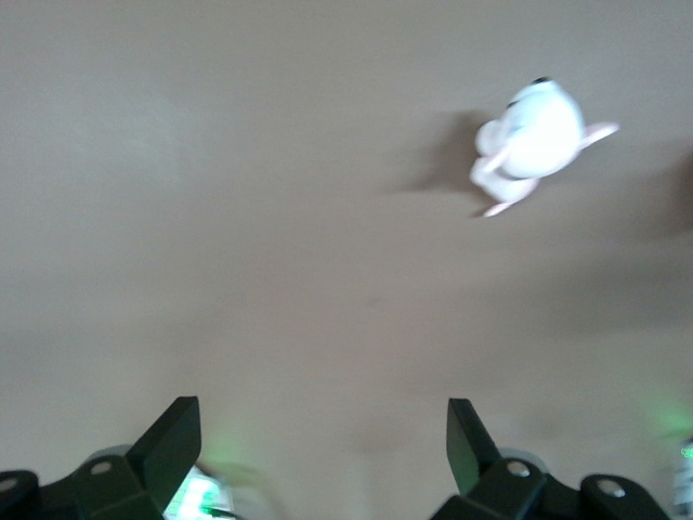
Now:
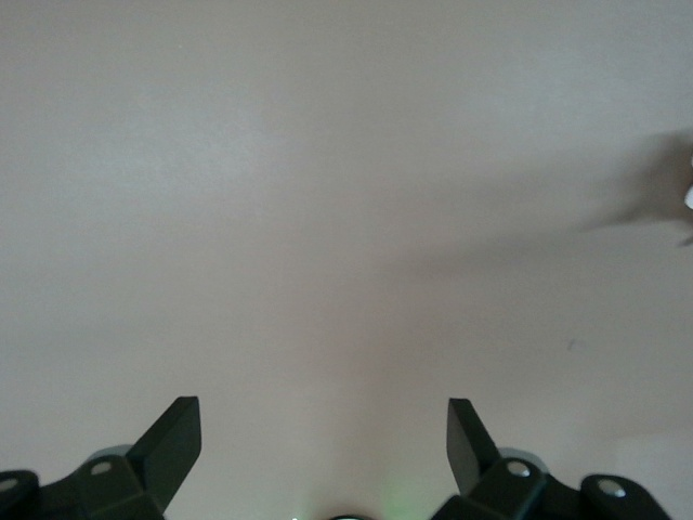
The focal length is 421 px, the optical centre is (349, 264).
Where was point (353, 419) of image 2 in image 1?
[169, 356]
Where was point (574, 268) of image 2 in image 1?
[374, 228]
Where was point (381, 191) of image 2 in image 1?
[195, 139]
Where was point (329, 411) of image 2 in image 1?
[146, 345]
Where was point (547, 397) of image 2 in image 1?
[352, 350]
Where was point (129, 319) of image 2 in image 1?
out of view
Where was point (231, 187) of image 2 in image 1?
[54, 122]
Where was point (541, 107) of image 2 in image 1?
[342, 76]
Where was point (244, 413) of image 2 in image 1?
[64, 341]
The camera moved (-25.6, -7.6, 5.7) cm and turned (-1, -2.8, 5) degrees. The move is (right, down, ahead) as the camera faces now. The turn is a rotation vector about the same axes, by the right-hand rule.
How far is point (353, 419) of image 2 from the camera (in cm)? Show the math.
In image 1: (169, 356)
Lens distortion: small
With the camera's turn undone = (169, 356) rotated by (1, 2.8, -5) degrees = (202, 361)
Shift in x = 202 - 353 = -151 px
Pixels from centre = 202 - 349 = -147 px
Depth = (focal length * move right - pixels from centre * move ahead) / shift = (421 * (-25.6) - (-147) * 5.7) / (-151) = (-10777.6 - (-837.9)) / (-151) = -9939.7 / (-151) = 65.8 cm
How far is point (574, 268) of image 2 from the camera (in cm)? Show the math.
In image 1: (374, 228)
Lens distortion: small
With the camera's turn undone = (374, 228) rotated by (1, 2.8, -5) degrees = (391, 217)
Shift in x = 391 - 574 = -183 px
Pixels from centre = 391 - 349 = 42 px
Depth = (focal length * move right - pixels from centre * move ahead) / shift = (421 * (-25.6) - 42 * 5.7) / (-183) = (-10777.6 - 239.4) / (-183) = -11017 / (-183) = 60.2 cm
